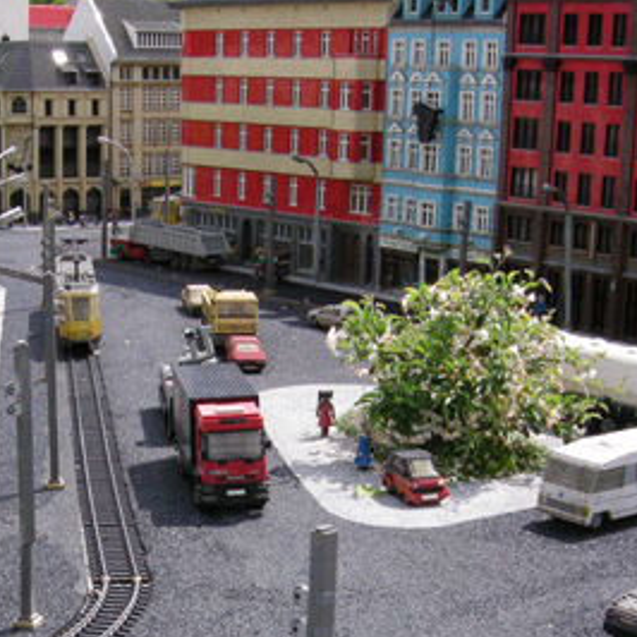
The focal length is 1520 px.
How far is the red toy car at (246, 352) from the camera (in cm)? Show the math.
Endpoints: (225, 354), (266, 354)
True size ≈ 11.5 cm
Size in the image = 266 - 225 = 41 px
Distance from the camera = focal length × true size / size in the image = 1520 × 11.5 / 41 = 426.3 cm
